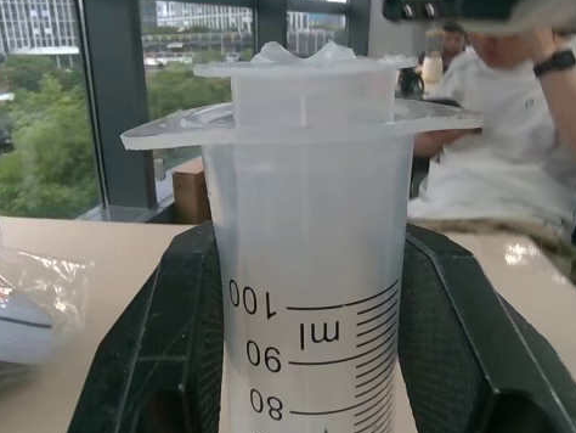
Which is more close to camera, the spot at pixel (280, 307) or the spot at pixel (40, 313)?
spot at pixel (280, 307)
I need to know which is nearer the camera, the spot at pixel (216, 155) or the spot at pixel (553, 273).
spot at pixel (216, 155)
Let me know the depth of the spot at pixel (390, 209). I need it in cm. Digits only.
7.8
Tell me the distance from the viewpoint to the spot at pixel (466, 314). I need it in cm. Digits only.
6.6
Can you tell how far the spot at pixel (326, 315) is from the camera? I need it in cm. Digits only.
7.9
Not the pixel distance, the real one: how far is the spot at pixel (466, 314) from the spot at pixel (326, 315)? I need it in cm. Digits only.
2.2
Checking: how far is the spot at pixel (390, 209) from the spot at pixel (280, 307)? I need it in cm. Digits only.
2.4
